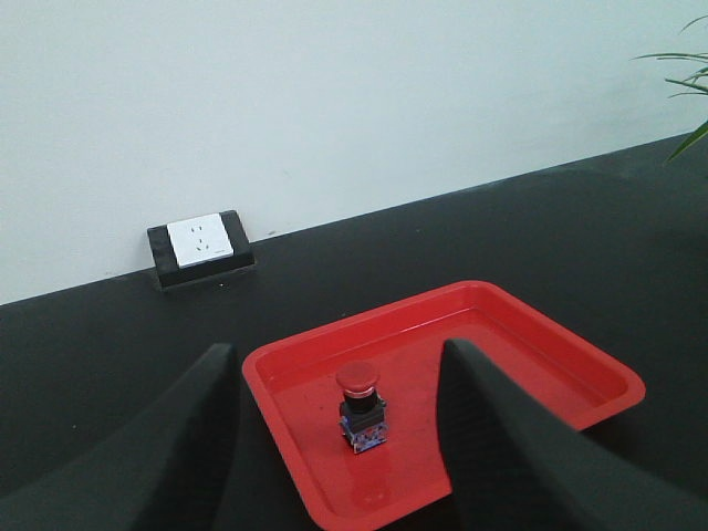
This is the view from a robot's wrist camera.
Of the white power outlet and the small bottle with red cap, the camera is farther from the white power outlet.
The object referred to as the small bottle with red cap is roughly 8.0 cm long.
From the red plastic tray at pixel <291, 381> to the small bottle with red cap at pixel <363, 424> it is 13.7 cm.
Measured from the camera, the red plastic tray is 60.0 cm away.
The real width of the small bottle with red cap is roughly 4.2 cm.
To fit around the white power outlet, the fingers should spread 8.4 cm.
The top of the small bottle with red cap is 8.0 cm above the tabletop.
